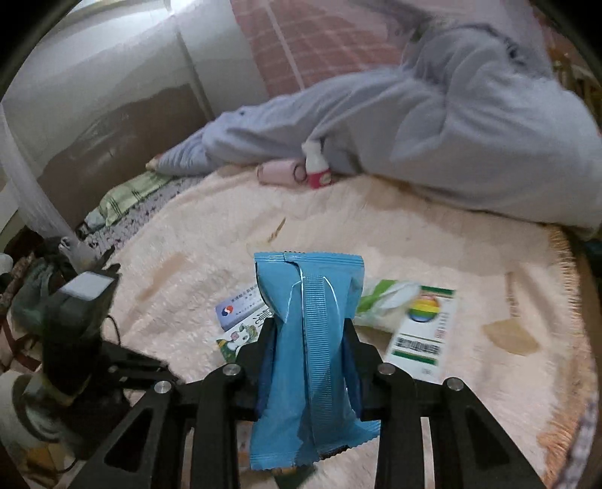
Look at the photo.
Distance (the rainbow box located at x=423, y=331, the grey garment located at x=433, y=124)	0.259 m
more distant of the blue snack wrapper located at x=312, y=335 / pixel x=471, y=109	pixel x=471, y=109
depth reading for the rainbow box located at x=423, y=331	0.178 m
depth to the grey garment located at x=433, y=124	0.229 m
pixel x=335, y=80 distance from viewpoint	0.399 m
larger camera distance pixel x=482, y=337 or pixel x=326, y=170	pixel x=326, y=170
pixel x=246, y=276 range from camera	0.358 m
depth order pixel x=200, y=257 vs pixel x=390, y=132 - farther	pixel x=200, y=257
